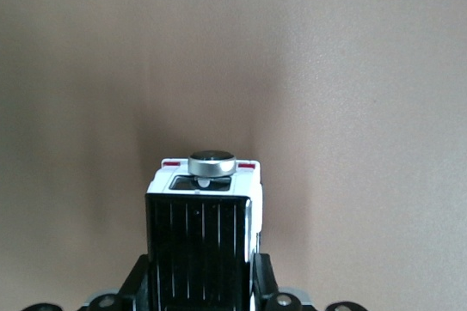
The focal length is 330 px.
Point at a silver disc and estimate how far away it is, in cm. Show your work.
Pixel: (212, 163)
Edges: (187, 164), (236, 164)
Size in the image = 236 - 187 = 49 px
Physical size ≈ 2.1 cm
Depth = focal length · physical size / size in the image = 330 · 2.1 / 49 = 14.1 cm
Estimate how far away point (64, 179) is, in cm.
18.9
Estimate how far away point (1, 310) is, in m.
0.210
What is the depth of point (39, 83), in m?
0.179
